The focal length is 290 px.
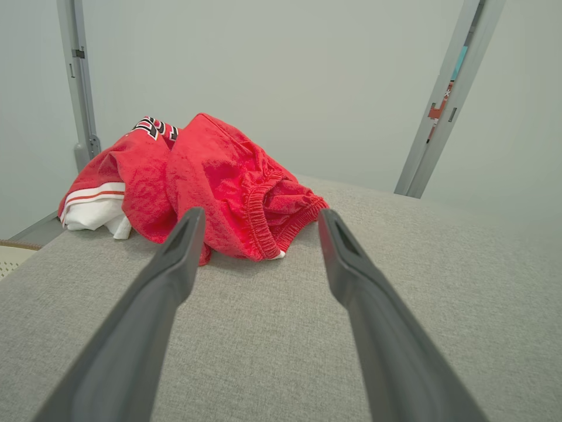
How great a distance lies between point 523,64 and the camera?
2.146ft

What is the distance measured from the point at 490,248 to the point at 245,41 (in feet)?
2.205

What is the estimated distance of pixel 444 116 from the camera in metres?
0.728

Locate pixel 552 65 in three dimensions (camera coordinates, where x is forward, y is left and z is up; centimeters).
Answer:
(64.7, -59.8, 32.1)

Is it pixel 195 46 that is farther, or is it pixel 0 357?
pixel 195 46

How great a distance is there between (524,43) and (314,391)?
82.6 centimetres

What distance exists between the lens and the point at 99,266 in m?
0.261

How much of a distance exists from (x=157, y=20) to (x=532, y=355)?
0.935 metres

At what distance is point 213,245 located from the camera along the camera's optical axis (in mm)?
265

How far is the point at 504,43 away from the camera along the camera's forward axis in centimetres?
64.2

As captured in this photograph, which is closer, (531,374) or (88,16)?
(531,374)

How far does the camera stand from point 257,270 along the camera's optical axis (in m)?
0.287

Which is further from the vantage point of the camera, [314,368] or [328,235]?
[314,368]

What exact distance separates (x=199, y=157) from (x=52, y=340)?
192mm

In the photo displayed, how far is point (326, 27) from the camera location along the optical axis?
0.668m

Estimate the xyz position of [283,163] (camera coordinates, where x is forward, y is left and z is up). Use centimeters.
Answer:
(83.3, -0.7, 13.9)

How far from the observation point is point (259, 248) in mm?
277

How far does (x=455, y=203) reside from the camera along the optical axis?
0.822 m

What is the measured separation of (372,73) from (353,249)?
73.1 centimetres

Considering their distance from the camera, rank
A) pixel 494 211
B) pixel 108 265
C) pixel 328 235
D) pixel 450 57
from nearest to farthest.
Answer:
pixel 328 235 → pixel 108 265 → pixel 450 57 → pixel 494 211

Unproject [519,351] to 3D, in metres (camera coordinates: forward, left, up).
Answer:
(0.259, -0.203, -0.120)

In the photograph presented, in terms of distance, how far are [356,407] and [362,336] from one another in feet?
0.562

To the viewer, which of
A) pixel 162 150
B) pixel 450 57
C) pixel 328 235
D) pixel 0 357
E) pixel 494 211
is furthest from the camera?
pixel 494 211
